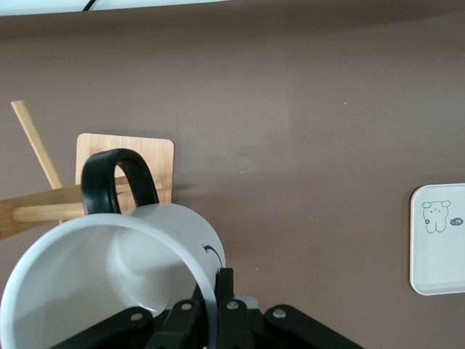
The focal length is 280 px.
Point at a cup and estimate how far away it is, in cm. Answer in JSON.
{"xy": [107, 262], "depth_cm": 18.5}
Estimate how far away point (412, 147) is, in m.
0.535
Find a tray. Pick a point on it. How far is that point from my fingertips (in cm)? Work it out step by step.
Where the fingertips would meet: at (217, 284), depth ≈ 16.4 cm
Tray: at (438, 203), depth ≈ 54.7 cm
Ahead = object depth − fingertip depth = 54.7 − 16.4 = 38.3 cm
Right of the fingertips ≈ 40.9 cm
Down from the fingertips ≈ -1.1 cm
Straight-line distance = √(ahead² + right² + down²) = √(38.3² + 40.9² + (-1.1)²) = 56.0 cm
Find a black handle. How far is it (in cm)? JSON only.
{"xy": [97, 179], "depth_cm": 13.2}
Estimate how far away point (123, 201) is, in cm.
27.7
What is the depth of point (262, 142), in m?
0.506
